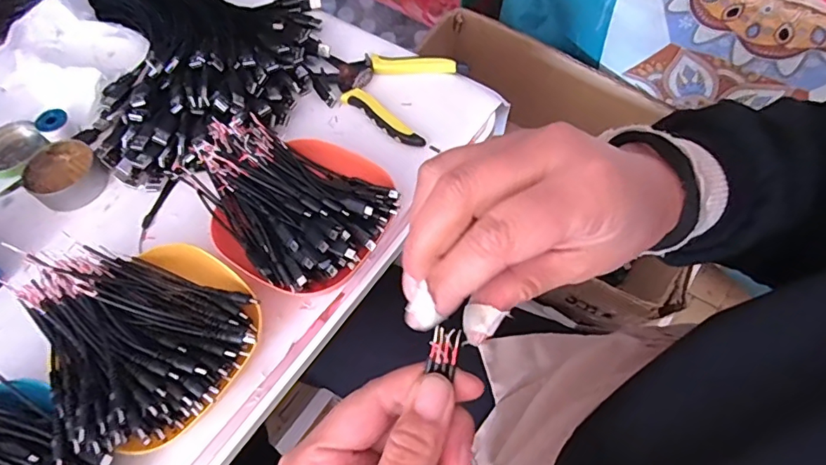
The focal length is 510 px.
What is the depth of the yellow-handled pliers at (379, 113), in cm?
52.9
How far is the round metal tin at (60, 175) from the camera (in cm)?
48.7
